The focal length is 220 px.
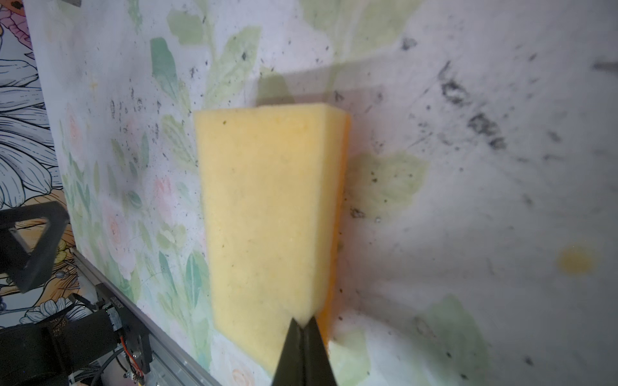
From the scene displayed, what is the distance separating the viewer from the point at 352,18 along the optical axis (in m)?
0.09

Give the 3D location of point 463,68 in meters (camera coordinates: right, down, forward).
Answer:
(0.052, -0.042, 0.070)

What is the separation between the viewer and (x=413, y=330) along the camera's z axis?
9.3 cm

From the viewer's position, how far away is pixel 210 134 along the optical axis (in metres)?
0.10

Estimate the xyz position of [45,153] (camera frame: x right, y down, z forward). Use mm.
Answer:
(-560, -105, 472)

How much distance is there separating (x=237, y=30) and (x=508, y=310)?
0.17 metres

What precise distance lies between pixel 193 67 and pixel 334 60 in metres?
0.11

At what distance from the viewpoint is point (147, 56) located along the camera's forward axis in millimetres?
179

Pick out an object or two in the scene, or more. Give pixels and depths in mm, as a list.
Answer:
- pale yellow sponge (261, 206): 91 mm

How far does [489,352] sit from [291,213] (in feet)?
0.28

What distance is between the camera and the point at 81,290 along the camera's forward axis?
1.769ft

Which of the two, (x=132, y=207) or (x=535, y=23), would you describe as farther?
(x=132, y=207)

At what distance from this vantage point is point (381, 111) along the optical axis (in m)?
0.09

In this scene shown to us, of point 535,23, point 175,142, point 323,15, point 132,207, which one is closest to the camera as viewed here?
point 535,23

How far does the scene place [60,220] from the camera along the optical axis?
163 mm

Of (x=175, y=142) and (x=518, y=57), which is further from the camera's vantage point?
(x=175, y=142)

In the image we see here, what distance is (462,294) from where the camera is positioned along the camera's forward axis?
0.265 ft

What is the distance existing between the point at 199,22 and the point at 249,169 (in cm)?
11.3
